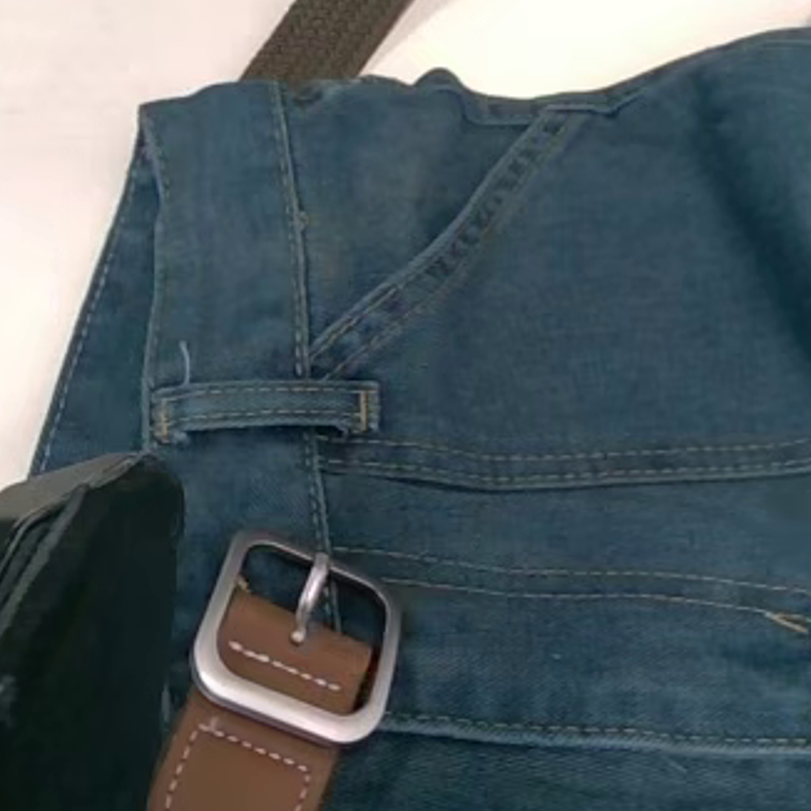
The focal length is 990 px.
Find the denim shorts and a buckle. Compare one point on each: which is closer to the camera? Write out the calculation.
Denim shorts: pixel (538, 356), depth ≈ 26.1 cm
Buckle: pixel (230, 690), depth ≈ 18.2 cm
Compare the depths: 18.2 < 26.1
Closer to the camera: buckle
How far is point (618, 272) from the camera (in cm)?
28.0
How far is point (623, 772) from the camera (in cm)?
20.4
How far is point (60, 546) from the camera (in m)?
0.071
